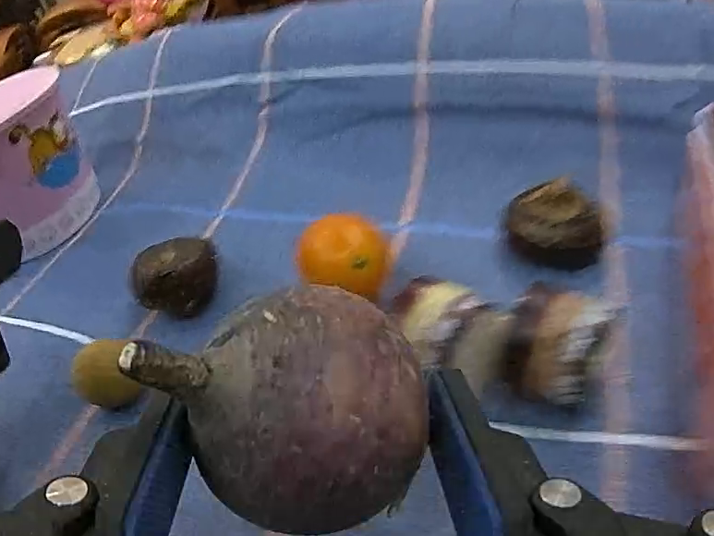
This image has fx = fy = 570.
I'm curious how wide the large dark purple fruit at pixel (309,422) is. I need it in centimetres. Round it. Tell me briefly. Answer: Close to 4 cm.
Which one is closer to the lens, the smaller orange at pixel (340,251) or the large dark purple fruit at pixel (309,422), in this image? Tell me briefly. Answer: The large dark purple fruit.
